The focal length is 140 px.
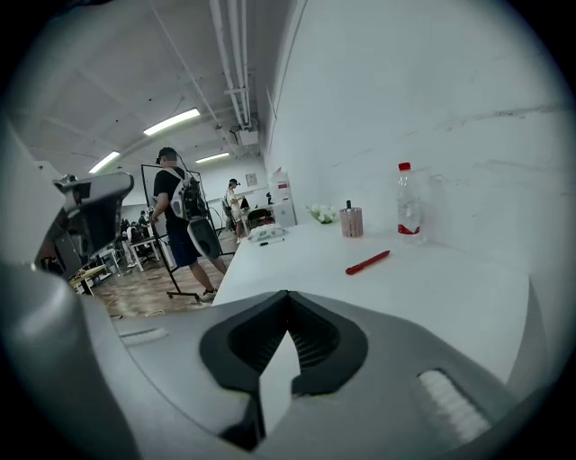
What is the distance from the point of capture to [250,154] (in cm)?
447.3

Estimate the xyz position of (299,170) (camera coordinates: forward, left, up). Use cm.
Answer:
(132.2, -9.8, 57.0)

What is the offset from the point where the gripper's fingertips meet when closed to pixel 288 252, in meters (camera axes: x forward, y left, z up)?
(0.364, -0.003, -0.038)

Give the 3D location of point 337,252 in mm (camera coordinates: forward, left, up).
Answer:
(388, -144, -80)

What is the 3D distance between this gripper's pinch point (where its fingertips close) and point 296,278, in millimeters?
219

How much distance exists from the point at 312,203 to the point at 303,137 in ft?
1.848

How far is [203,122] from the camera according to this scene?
263.3 cm

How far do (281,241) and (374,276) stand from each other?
16.36 inches

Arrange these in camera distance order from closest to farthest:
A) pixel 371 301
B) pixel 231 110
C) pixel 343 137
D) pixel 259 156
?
1. pixel 371 301
2. pixel 343 137
3. pixel 231 110
4. pixel 259 156

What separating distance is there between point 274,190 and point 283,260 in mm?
1591

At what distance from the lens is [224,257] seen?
2.521 meters

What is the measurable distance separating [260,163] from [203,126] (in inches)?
85.50

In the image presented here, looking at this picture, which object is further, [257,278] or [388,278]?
[257,278]

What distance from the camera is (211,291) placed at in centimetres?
130.7

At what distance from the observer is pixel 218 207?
4.637 m

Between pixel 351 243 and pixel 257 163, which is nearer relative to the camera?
pixel 351 243

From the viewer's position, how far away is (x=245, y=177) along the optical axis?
4.565m

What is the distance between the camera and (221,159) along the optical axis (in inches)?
170.65

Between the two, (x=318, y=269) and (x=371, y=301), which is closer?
(x=371, y=301)

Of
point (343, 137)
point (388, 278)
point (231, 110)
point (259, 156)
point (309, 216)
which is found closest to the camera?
point (388, 278)

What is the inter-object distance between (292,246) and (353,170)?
1.454 feet

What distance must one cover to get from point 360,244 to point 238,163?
16.673ft

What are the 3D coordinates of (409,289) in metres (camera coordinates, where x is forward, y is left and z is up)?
(0.181, -0.211, -0.113)

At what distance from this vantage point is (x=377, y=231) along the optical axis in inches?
18.21

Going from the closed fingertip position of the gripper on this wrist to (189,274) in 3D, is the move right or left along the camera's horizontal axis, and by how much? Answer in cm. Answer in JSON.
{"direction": "left", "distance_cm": 173.6}

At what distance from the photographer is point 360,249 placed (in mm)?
374

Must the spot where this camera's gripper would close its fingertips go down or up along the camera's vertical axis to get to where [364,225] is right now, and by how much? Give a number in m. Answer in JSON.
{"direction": "up", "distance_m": 0.057}
